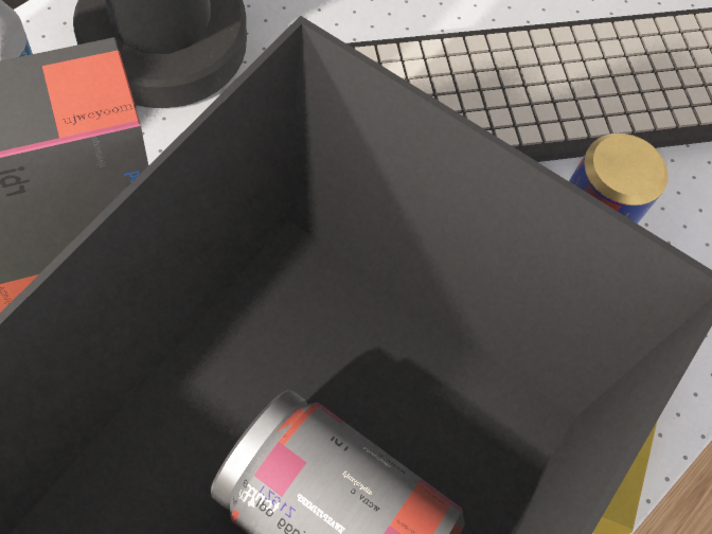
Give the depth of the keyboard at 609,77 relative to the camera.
74.2 cm
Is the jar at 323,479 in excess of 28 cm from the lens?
yes
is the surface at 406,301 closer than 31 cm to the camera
no
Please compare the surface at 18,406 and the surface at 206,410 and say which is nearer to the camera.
the surface at 18,406
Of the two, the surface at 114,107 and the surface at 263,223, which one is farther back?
the surface at 263,223
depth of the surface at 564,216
46.3 cm
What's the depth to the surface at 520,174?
45.8 cm
